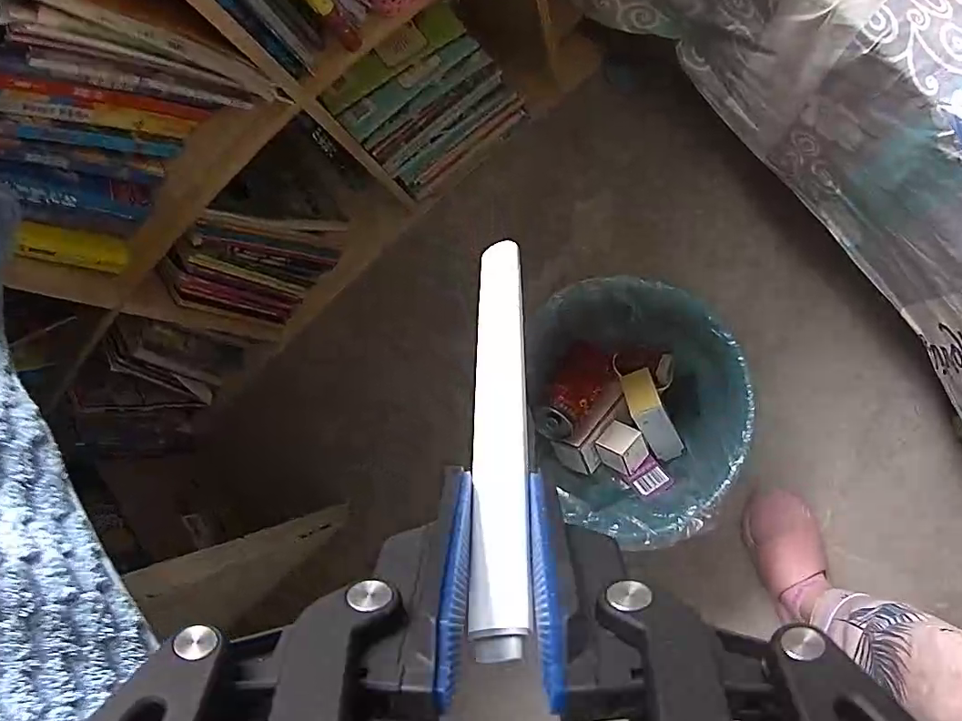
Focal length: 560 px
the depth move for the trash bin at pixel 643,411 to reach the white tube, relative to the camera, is closer
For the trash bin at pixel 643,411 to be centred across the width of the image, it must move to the left.
